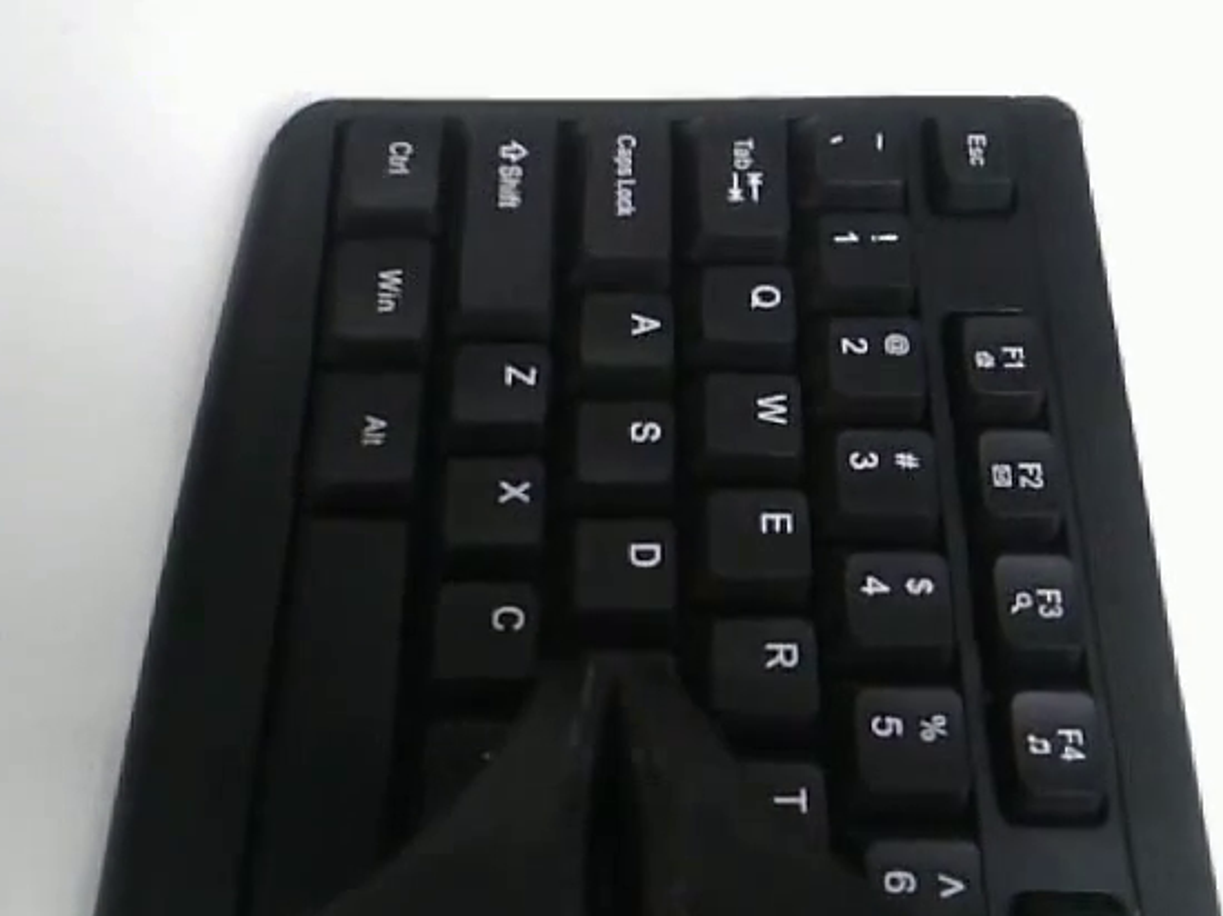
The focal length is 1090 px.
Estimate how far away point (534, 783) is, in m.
0.087
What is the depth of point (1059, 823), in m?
0.144
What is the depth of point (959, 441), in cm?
16.3
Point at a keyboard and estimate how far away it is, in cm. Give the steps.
Position in the image: (726, 387)
Endpoints: (161, 582), (1157, 582)
Span in the image = 1157 − 161 = 996 px
Actual span ≈ 14.4 cm
Depth = focal length × actual span ÷ span in the image = 1090 × 14.4 ÷ 996 = 15.8 cm
